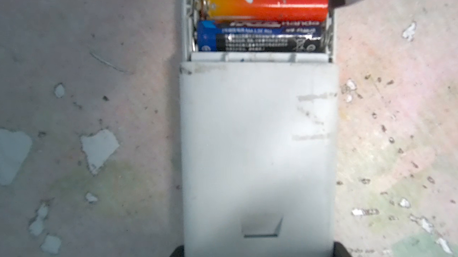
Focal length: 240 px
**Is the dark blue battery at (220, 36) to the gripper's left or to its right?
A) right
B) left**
B

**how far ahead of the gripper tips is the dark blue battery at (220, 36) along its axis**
1.7 cm

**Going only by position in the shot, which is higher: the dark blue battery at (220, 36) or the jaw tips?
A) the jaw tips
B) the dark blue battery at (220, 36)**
B

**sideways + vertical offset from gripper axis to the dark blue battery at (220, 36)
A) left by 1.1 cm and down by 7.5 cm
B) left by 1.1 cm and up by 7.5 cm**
B

